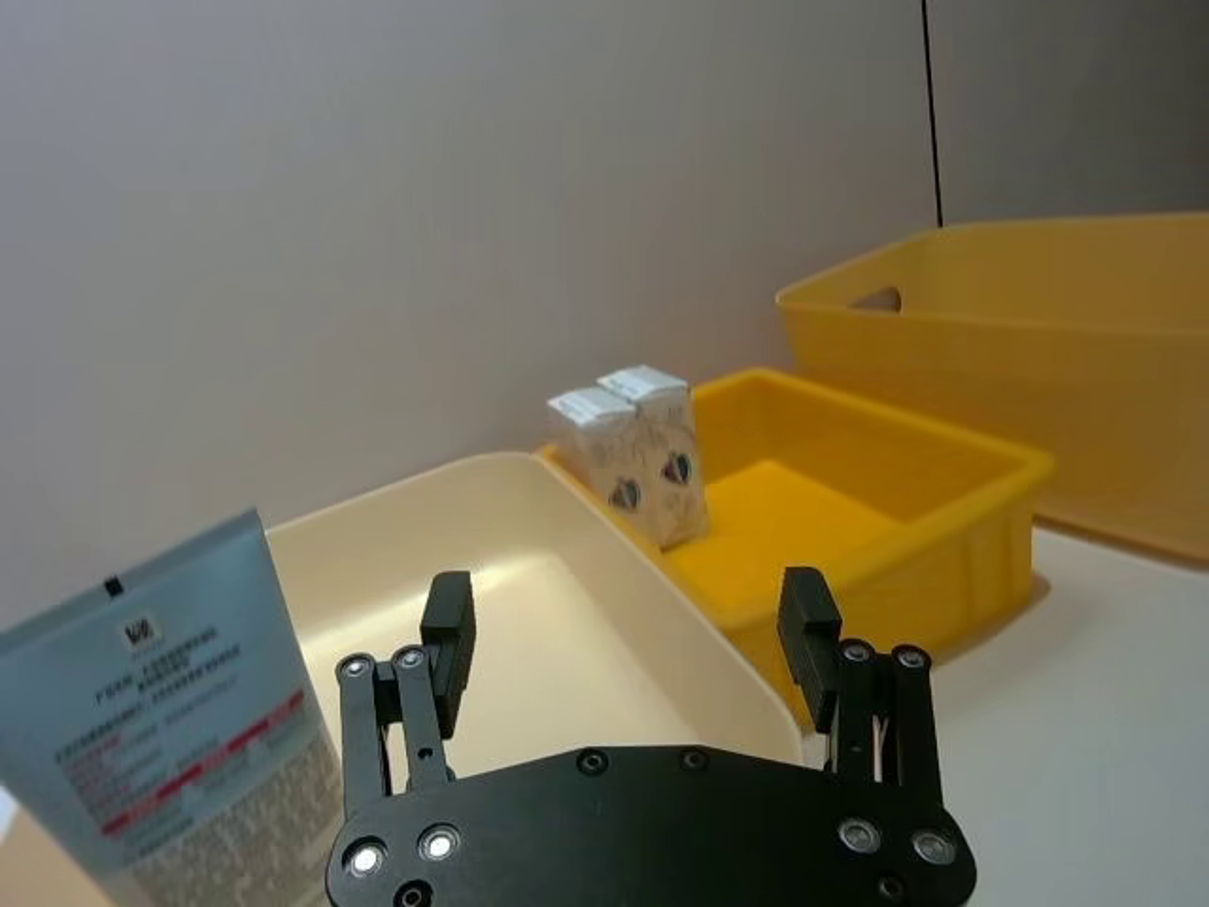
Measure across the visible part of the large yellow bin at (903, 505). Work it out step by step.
Real span ≈ 18.2 cm
Edge pixels: (711, 523), (1009, 614)
Apparent span = sqrt((1009 - 711)^2 + (614 - 523)^2) = 312 px
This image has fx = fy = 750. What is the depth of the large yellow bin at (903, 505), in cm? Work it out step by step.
Depth = focal length * real span / apparent span = 750 * 18.2 / 312 = 43.8 cm
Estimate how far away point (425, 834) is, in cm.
11.7
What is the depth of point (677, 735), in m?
0.32
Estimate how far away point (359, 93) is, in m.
0.40
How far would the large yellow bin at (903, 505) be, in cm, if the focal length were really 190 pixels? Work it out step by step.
Depth = focal length * real span / apparent span = 190 * 18.2 / 312 = 11.1 cm
